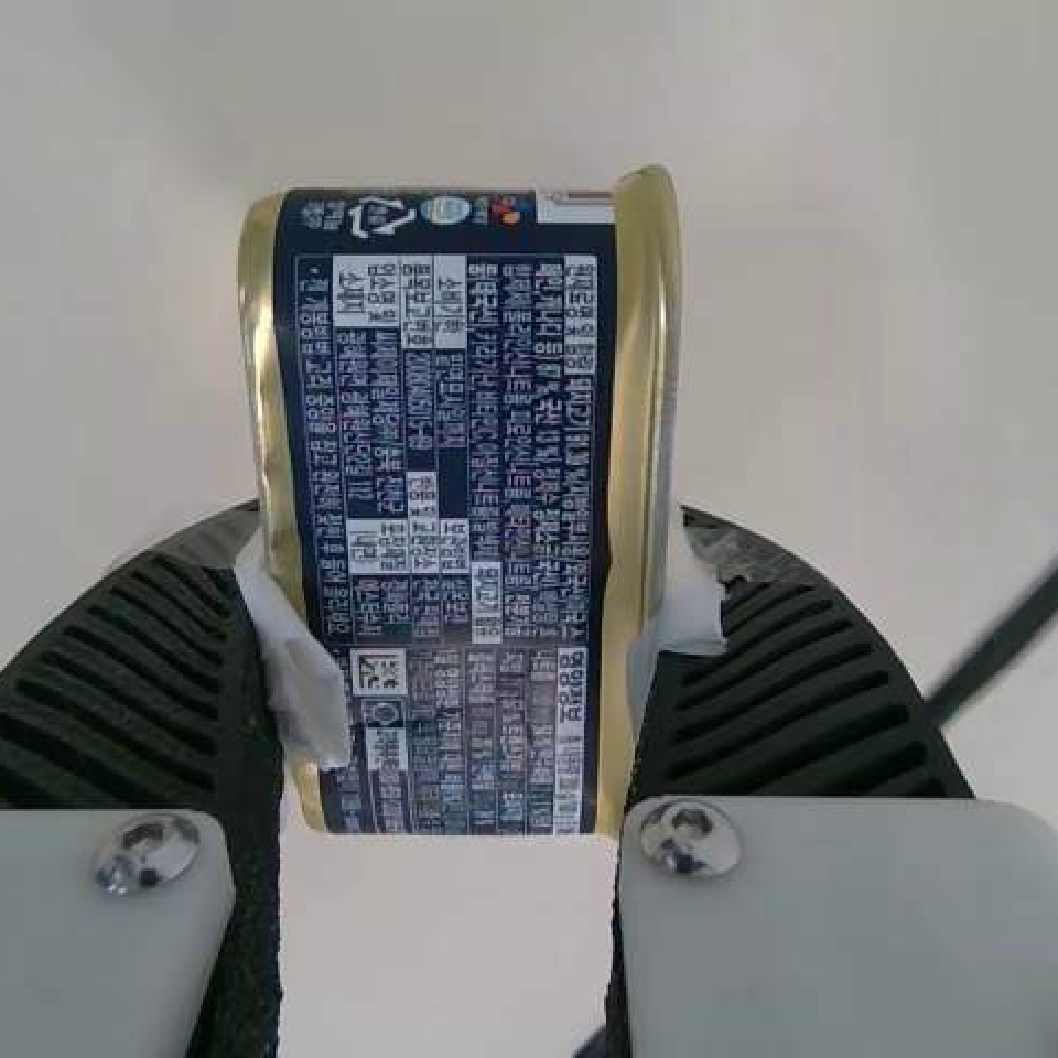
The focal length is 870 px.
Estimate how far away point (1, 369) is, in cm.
17.8
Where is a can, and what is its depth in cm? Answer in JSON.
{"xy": [463, 351], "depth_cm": 9.2}
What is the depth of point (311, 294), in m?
0.090
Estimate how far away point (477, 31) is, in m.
0.187
